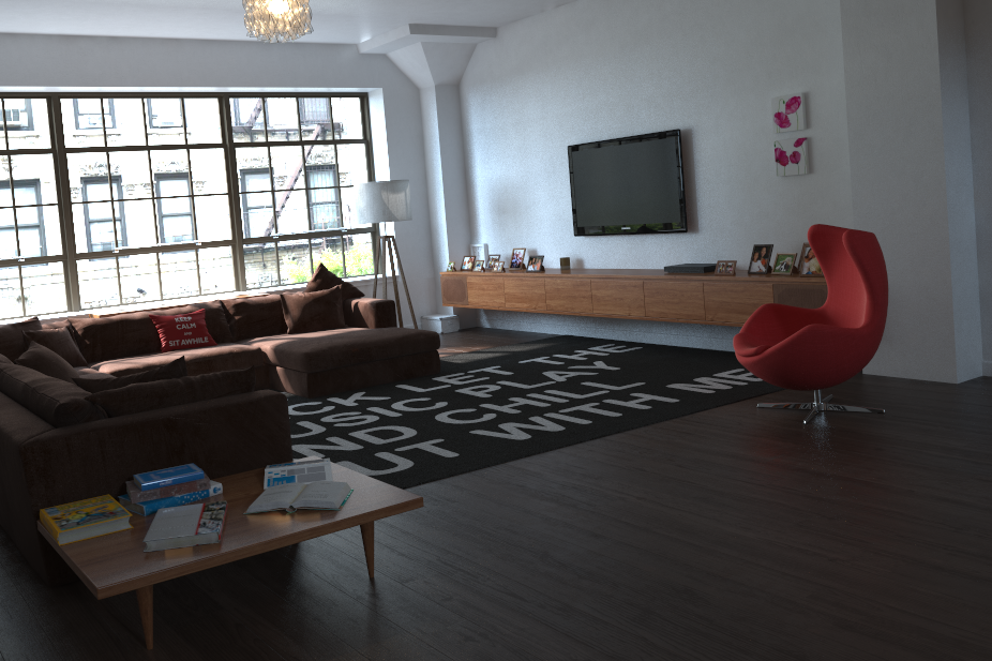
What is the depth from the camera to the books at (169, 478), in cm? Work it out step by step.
Edge pixels: (134, 484), (203, 470)
True size across the view ~ 25.9 cm
Size in pixels = sqrt((203 - 134)**2 + (484 - 470)**2) = 70 px
Focal length ~ 950 px
Distance = focal length * true size / size in pixels = 950 * 25.9 / 70 = 351.5 cm
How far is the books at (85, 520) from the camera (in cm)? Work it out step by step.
Edge pixels: (45, 528), (127, 511)
True size across the view ~ 29.0 cm
Size in pixels = sqrt((127 - 45)**2 + (528 - 511)**2) = 84 px
Distance = focal length * true size / size in pixels = 950 * 29.0 / 84 = 328.0 cm
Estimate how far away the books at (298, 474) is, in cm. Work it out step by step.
Edge pixels: (264, 477), (331, 468)
True size across the view ~ 26.5 cm
Size in pixels = sqrt((331 - 264)**2 + (477 - 468)**2) = 68 px
Distance = focal length * true size / size in pixels = 950 * 26.5 / 68 = 370.2 cm
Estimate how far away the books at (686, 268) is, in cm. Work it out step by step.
Edge pixels: (663, 268), (715, 268)
True size across the view ~ 39.7 cm
Size in pixels = 715 - 663 = 52 px
Distance = focal length * true size / size in pixels = 950 * 39.7 / 52 = 725.3 cm
